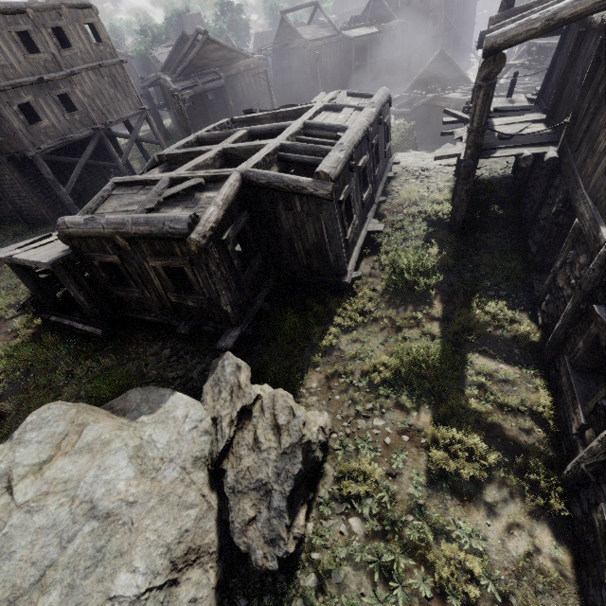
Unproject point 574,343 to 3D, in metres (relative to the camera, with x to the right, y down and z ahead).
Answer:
(4.79, 0.71, 5.35)

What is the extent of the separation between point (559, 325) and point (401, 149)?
2203cm

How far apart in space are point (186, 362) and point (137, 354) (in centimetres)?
173

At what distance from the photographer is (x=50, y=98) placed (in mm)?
16844

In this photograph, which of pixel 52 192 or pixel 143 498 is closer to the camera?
pixel 143 498

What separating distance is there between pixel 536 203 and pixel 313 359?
7.98m

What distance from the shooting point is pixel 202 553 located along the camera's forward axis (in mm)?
4605

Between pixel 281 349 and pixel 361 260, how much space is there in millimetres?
4309

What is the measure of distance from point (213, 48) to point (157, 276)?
101 ft

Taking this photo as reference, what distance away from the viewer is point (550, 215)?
773 cm

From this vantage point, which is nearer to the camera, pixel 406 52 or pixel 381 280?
pixel 381 280

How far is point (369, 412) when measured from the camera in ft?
20.6

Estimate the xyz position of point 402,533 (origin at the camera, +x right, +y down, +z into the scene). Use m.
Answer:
(1.56, 3.60, 4.73)

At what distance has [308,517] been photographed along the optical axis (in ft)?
16.8

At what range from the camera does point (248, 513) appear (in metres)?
4.57

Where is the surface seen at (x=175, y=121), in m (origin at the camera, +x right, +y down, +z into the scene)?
(-15.85, -22.57, 37.72)

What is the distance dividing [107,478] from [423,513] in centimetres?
500

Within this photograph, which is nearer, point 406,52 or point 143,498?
point 143,498

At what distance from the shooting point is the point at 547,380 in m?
6.07

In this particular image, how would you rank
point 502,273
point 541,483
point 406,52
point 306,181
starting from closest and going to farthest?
point 541,483
point 306,181
point 502,273
point 406,52

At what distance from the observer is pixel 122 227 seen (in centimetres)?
704

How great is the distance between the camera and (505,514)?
465 cm

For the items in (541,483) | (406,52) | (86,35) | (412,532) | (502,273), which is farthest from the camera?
(406,52)
